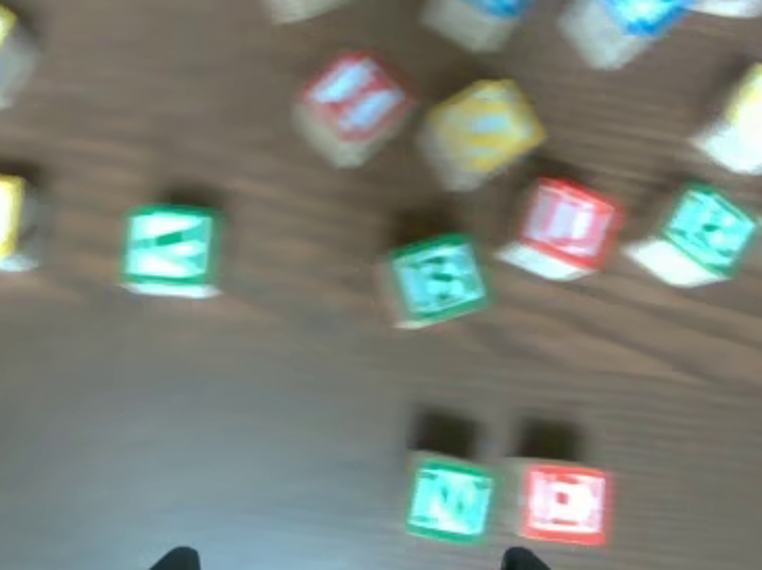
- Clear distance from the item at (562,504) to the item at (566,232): 7cm
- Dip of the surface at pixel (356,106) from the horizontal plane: 1 degree
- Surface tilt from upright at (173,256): 89 degrees
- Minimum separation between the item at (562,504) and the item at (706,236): 9cm
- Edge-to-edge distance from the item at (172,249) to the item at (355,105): 5cm
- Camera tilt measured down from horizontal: 79 degrees
